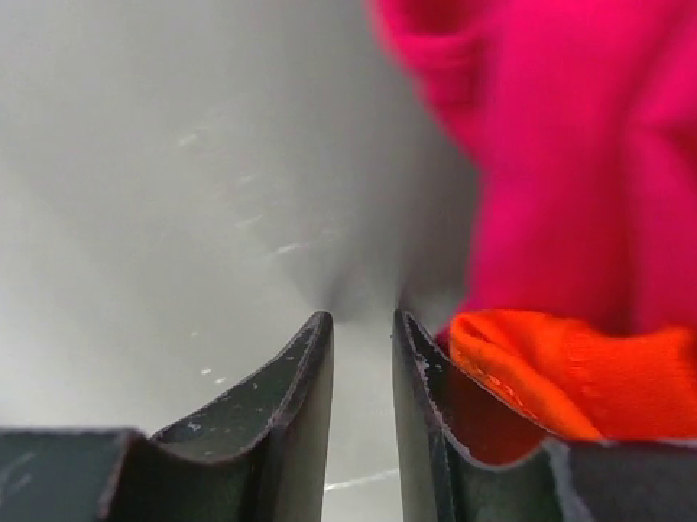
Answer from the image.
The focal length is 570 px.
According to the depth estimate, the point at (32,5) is 0.122 m from the camera.
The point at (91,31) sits 0.122 m from the camera.
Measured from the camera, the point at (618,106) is 0.102 m away.
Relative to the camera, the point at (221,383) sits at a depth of 0.179 m.
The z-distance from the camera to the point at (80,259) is 0.161 m.
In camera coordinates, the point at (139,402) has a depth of 0.192 m.
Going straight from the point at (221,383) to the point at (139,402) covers 0.034 m.
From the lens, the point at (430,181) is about 0.126 m away.
